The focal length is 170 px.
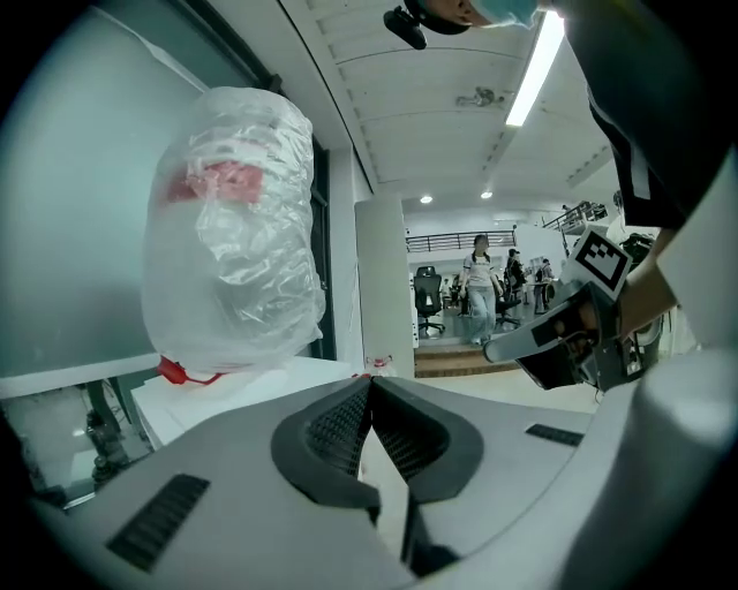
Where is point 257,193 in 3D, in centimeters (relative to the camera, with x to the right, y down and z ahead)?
(-13.5, -12.4, 17.4)

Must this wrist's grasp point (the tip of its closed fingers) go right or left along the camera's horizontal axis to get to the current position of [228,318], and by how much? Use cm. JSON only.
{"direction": "left", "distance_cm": 13.9}

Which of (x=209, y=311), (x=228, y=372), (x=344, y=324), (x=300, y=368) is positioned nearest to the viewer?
(x=209, y=311)

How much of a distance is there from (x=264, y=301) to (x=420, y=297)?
3215mm

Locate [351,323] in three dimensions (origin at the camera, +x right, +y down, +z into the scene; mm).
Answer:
(-150, 261, 1508)

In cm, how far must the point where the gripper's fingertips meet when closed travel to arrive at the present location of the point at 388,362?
133.1

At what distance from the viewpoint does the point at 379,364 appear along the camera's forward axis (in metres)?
1.30

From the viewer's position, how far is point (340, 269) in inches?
61.76

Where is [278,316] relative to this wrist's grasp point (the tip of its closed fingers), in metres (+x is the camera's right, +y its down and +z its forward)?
(-0.111, -0.027, 0.076)

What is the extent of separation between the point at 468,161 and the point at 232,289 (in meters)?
3.42

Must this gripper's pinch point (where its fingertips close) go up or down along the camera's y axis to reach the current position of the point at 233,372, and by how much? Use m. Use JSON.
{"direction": "down", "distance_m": 0.060}

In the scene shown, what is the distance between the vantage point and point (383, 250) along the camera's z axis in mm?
1491

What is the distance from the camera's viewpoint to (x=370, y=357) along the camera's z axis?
144.4 cm

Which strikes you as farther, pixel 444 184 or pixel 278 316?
pixel 444 184

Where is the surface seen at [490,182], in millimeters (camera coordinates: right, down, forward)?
(2259, -2056, 2492)

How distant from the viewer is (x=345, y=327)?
153.8cm

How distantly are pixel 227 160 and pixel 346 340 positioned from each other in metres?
1.51

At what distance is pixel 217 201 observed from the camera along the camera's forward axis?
13.5 cm

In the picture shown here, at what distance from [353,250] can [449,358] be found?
76.02 inches

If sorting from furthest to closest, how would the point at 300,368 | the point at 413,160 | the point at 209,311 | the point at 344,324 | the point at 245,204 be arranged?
the point at 413,160 → the point at 344,324 → the point at 300,368 → the point at 245,204 → the point at 209,311

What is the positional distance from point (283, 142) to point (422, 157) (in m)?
2.86

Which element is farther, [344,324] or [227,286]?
[344,324]

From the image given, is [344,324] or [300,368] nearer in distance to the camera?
[300,368]

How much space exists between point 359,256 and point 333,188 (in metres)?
0.81

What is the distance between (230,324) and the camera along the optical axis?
0.14 meters

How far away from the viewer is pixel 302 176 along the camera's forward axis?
0.25 m

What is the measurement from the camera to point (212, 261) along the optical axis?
0.410ft
